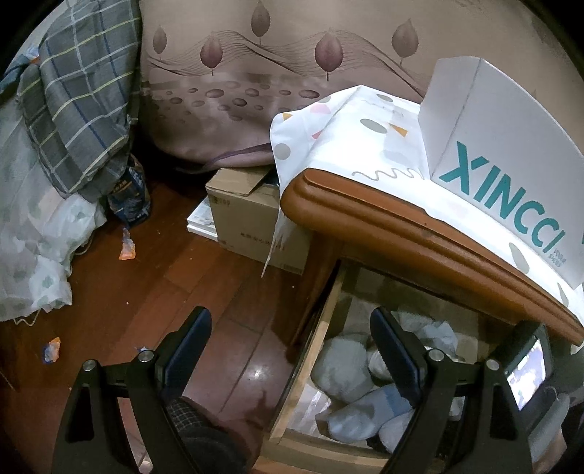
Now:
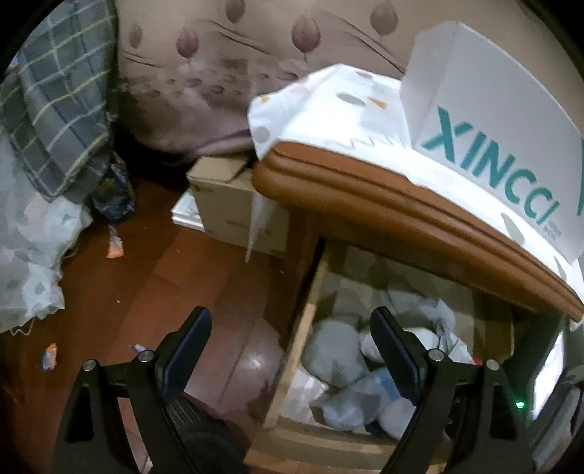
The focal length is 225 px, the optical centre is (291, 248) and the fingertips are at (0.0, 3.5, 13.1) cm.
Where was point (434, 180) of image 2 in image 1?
[449, 213]
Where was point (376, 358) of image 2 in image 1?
[383, 374]
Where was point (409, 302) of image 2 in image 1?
[417, 323]
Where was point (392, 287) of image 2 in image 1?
[401, 308]
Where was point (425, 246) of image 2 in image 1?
[436, 273]
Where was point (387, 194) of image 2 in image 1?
[406, 227]
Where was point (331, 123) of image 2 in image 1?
[356, 152]
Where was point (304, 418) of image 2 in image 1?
[308, 430]
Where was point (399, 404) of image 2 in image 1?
[400, 418]
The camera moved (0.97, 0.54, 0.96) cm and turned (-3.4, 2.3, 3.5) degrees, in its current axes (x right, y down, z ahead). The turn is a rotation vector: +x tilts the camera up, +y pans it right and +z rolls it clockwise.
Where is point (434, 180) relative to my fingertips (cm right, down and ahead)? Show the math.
In image 1: (449, 213)
Lens distortion: too large to triangulate
Depth by eye ~ 12.2 cm
Right of the camera ~ 9.4 cm
Down from the camera ~ -4.4 cm
From the fingertips = (right, down, depth) - fingertips = (9.4, -4.4, 12.2) - (0.0, 3.5, 13.1) = (9.4, -7.9, -0.9) cm
If I closed now, would that point be between the fingertips? no
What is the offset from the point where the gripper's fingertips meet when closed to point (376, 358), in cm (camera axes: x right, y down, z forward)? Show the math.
In image 1: (383, 374)
Lens distortion: too large to triangulate
Depth by eye ~ 24.2 cm
Right of the camera ~ 10.7 cm
Down from the camera ~ 13.8 cm
From the fingertips = (right, down, depth) - fingertips = (10.7, 13.8, 24.2) - (0.0, 3.5, 13.1) = (10.7, 10.3, 11.1) cm
If I closed now, would that point be between the fingertips? no
